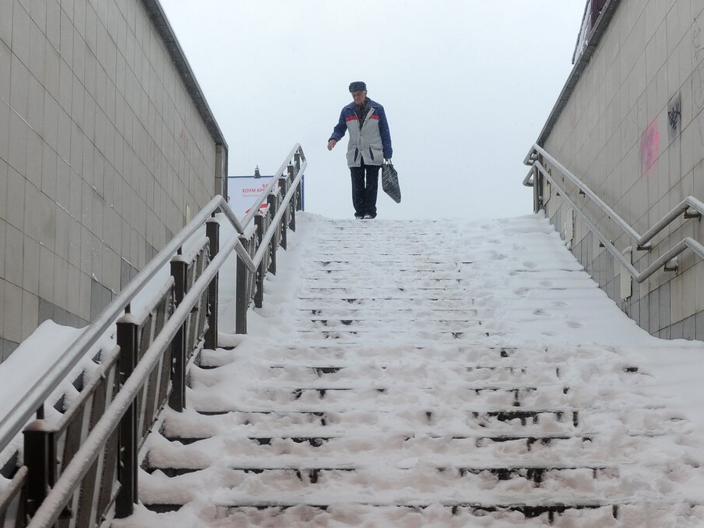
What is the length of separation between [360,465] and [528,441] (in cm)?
81

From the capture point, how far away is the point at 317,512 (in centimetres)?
393

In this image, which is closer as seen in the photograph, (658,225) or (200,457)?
(200,457)

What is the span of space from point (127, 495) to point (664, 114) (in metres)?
4.33

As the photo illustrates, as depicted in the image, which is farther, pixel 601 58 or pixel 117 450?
pixel 601 58

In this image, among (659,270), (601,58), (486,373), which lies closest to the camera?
(486,373)

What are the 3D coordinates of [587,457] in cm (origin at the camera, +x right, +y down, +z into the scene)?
(104, 86, 436)

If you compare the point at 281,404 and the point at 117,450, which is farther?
the point at 281,404

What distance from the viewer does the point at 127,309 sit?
13.0 ft

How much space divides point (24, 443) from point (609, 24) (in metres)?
6.69

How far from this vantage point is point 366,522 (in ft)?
12.6

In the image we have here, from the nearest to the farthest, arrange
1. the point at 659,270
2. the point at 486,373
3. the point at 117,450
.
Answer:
the point at 117,450, the point at 486,373, the point at 659,270

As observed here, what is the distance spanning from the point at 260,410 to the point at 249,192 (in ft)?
59.0

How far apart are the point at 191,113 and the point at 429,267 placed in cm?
316

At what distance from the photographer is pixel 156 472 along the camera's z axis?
420cm

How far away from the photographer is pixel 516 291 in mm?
7824

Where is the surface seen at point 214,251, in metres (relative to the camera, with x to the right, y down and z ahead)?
(-0.75, -0.07, 5.48)

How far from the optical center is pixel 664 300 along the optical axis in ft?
20.6

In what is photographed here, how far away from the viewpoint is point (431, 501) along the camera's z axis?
3.98 meters

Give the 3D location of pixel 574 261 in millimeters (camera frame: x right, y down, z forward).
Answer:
(1992, -21, 8808)

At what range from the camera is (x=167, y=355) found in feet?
14.9

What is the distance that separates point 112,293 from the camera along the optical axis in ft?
22.1

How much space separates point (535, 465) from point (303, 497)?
3.30ft
